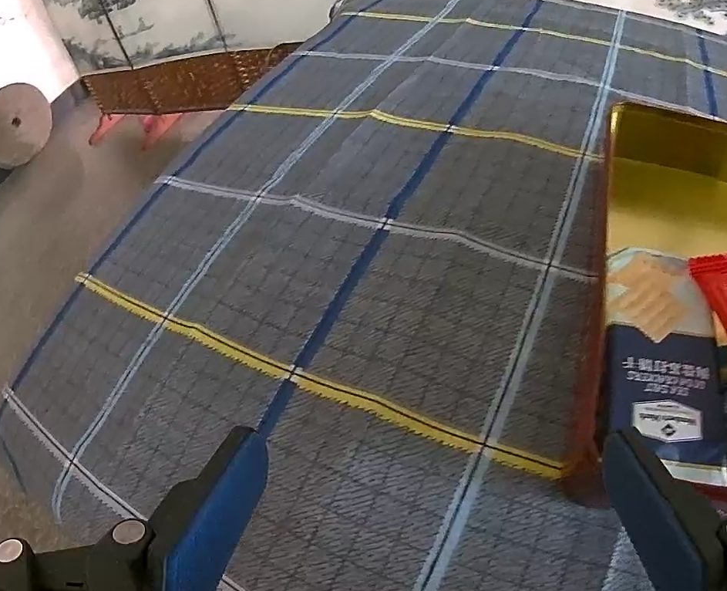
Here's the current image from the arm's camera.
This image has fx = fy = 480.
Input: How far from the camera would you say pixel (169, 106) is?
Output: 167.0 centimetres
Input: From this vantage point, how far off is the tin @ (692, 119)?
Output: 23.7 centimetres
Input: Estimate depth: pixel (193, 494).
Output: 8.4 centimetres
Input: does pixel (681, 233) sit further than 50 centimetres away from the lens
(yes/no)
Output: no
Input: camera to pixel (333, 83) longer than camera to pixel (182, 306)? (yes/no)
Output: yes
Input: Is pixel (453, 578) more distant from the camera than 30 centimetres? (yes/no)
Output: no
